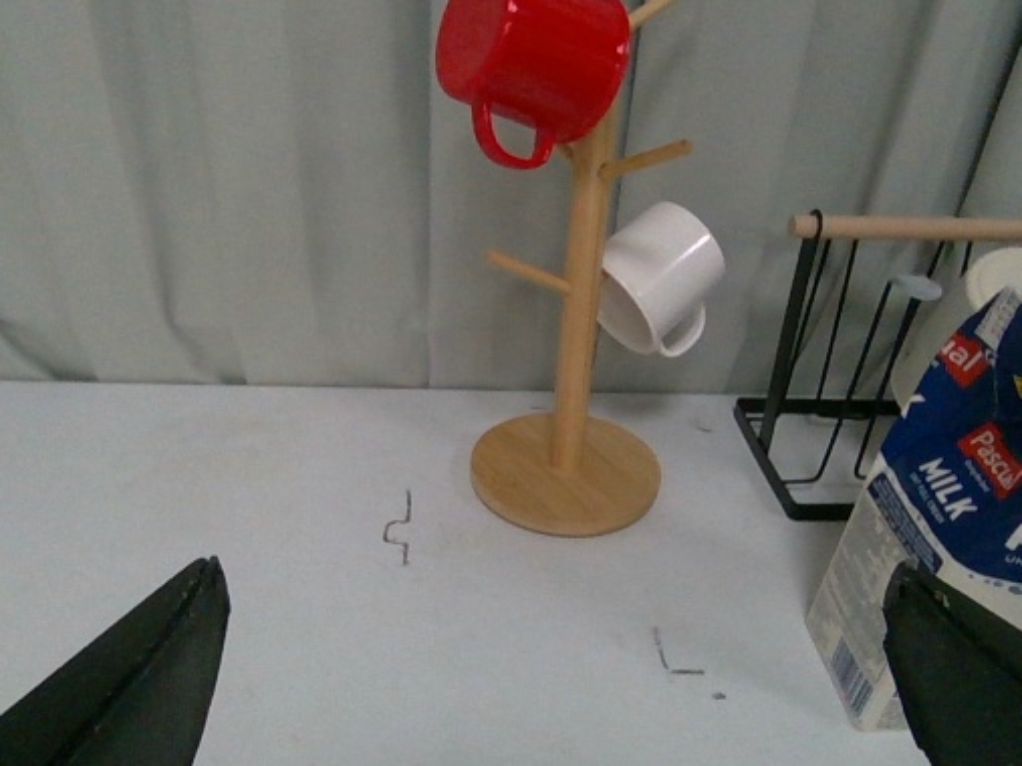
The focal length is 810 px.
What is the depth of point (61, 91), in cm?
47.7
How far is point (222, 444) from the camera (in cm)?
57.1
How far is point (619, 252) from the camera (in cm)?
46.5
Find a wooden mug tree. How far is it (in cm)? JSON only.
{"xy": [563, 474], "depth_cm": 52.1}
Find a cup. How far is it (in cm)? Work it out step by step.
Position in the image: (533, 47)
Endpoints: (437, 37), (614, 99)
Apparent size = √((614 − 437)² + (99 − 37)²) = 188 px
Real size ≈ 8.9 cm
Depth = focal length × real size / apparent size = 810 × 8.9 / 188 = 38.3 cm
